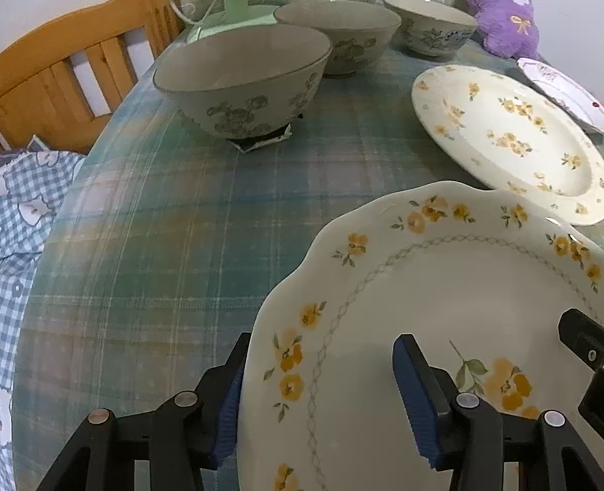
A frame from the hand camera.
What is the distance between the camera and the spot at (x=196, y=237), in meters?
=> around 0.19 meters
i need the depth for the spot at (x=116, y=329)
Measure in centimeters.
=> around 15 centimeters
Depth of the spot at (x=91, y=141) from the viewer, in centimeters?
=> around 65 centimeters
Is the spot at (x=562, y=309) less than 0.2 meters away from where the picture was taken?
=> yes
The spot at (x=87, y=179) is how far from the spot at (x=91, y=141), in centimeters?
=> around 60 centimeters
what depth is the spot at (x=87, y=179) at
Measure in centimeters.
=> around 22 centimeters
